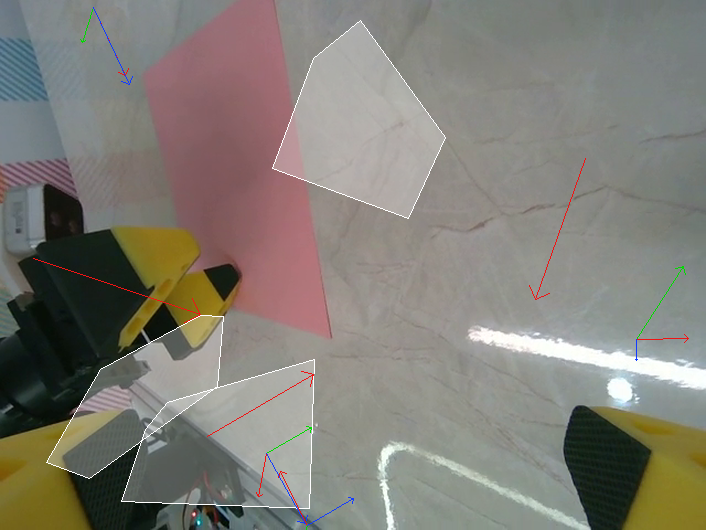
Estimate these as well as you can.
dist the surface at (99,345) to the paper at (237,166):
14.2 centimetres
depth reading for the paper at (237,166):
28.6 centimetres
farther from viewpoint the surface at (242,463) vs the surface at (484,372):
the surface at (242,463)
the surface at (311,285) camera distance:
26.1 centimetres
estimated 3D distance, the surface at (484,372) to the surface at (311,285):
11.6 centimetres
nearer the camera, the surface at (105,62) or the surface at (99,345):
the surface at (99,345)
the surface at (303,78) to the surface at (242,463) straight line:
37.8 centimetres
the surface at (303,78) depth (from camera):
21.7 centimetres
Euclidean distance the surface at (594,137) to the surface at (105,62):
44.3 centimetres
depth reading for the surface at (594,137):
13.0 centimetres
